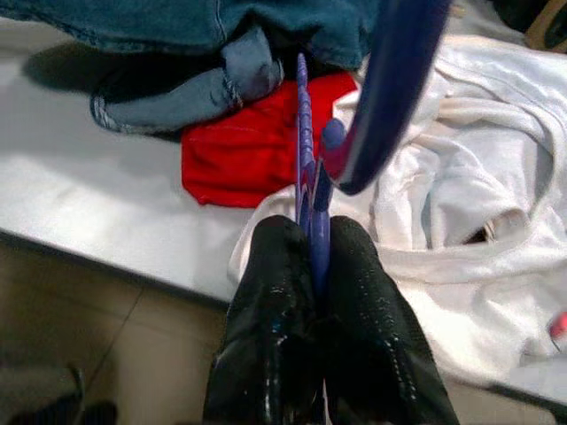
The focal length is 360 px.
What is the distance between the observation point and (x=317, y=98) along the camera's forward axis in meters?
0.280

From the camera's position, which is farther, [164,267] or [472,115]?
[472,115]

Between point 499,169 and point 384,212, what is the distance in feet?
0.283

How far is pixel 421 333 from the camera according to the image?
6.2 cm

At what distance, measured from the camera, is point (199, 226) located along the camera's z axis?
0.244 metres

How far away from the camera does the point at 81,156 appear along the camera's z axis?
25.8 cm

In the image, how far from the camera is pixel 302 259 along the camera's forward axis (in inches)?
2.89

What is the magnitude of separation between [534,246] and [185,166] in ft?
0.815

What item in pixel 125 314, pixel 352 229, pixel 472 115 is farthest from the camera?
pixel 125 314

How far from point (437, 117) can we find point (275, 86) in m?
0.125

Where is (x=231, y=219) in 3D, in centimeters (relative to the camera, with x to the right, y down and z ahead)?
(-3.7, 0.8, 25.4)

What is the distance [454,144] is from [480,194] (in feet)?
0.125

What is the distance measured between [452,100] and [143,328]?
34.57 inches

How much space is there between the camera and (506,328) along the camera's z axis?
9.17 inches

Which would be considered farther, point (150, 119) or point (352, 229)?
point (150, 119)

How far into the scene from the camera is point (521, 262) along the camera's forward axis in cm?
23.8

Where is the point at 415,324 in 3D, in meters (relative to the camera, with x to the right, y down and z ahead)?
(0.023, 0.020, 0.062)

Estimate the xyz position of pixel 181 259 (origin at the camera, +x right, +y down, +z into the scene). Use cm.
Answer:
(-6.4, 3.3, 22.4)

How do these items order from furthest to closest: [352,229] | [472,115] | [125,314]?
1. [125,314]
2. [472,115]
3. [352,229]

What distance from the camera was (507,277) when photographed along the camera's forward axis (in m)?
0.239

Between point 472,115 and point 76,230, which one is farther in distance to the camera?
point 472,115

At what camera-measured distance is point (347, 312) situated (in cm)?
6.2
